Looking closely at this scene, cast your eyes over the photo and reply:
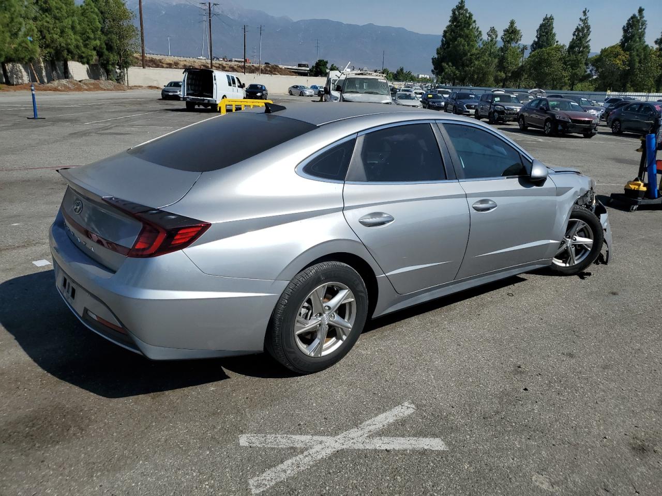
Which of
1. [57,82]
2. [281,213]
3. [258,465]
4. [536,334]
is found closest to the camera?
[258,465]

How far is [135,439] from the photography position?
282 centimetres

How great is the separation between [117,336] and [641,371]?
333 centimetres

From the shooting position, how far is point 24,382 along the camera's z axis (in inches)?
129

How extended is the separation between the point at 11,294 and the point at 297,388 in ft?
8.61

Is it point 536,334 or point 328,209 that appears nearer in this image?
point 328,209

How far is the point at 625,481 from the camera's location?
269cm

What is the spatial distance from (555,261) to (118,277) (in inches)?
166

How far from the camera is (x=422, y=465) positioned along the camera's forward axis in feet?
8.95

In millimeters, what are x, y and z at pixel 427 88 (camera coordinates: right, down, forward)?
(12892, -21325, 74688)

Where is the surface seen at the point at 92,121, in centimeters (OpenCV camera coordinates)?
(-880, -467, 2066)

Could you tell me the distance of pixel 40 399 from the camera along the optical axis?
311 centimetres

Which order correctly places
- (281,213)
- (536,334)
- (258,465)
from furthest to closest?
(536,334) > (281,213) > (258,465)

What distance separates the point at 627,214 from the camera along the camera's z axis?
8.77m

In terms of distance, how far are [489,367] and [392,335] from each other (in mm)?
734

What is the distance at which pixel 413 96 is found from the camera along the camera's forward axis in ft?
94.6

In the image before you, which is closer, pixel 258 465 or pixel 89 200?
pixel 258 465

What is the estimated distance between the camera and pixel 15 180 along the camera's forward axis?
9.07 m

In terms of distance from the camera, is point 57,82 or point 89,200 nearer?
point 89,200

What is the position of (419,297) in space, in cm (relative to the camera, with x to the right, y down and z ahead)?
(64, 36, 406)

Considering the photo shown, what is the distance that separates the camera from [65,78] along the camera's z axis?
193 ft

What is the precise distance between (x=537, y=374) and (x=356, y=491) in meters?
1.67

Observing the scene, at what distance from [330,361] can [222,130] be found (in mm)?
1765
